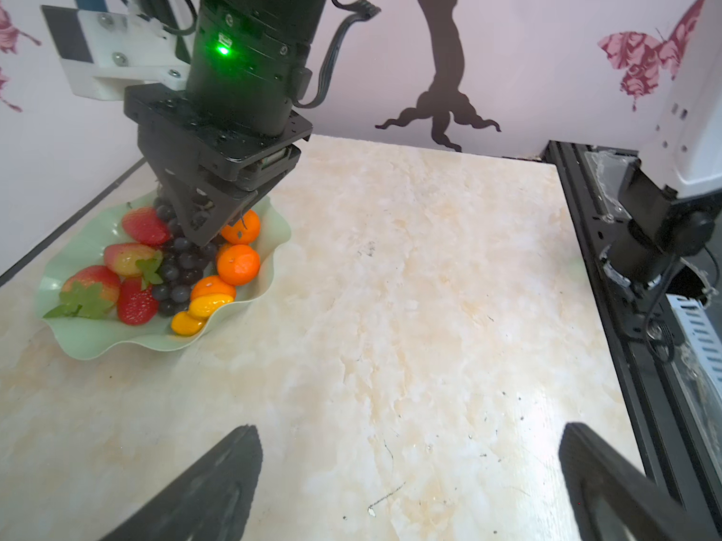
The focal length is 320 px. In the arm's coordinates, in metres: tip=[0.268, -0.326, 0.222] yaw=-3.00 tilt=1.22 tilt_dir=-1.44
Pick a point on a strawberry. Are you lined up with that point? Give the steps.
Strawberry: pixel (139, 305)
Going straight down, the gripper lands at: (403, 529)
Gap right in the image ~ -0.271 m
Gap up in the image ~ 0.170 m
Image right, in the arm's axes = (cos(yaw), sin(yaw)) = (cos(-3.00), sin(-3.00)) = (-0.990, -0.141)
Image up, in the arm's axes = (-sin(yaw), cos(yaw)) = (0.141, -0.990)
Move = gap right * image right + gap up * image up = -0.271 * (-0.990, -0.141) + 0.170 * (0.141, -0.990) = (0.292, -0.130) m
Goal = tip + move = (0.268, -0.326) + (0.292, -0.130) = (0.560, -0.456) m
Distance to move = sqrt(0.292**2 + (-0.130)**2) = 0.320 m
Lined up (within 0.02 m)? 0.320 >= 0.02, so no
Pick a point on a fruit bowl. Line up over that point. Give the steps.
Fruit bowl: pixel (85, 337)
Going straight down, the gripper lands at: (403, 529)
Gap right in the image ~ -0.278 m
Gap up in the image ~ 0.122 m
Image right, in the arm's axes = (cos(yaw), sin(yaw)) = (cos(-3.00), sin(-3.00)) = (-0.990, -0.141)
Image up, in the arm's axes = (-sin(yaw), cos(yaw)) = (0.141, -0.990)
Move = gap right * image right + gap up * image up = -0.278 * (-0.990, -0.141) + 0.122 * (0.141, -0.990) = (0.292, -0.082) m
Goal = tip + move = (0.268, -0.326) + (0.292, -0.082) = (0.560, -0.408) m
Distance to move = sqrt(0.292**2 + (-0.082)**2) = 0.303 m
Already lined up (within 0.02 m)? 0.303 >= 0.02, so no
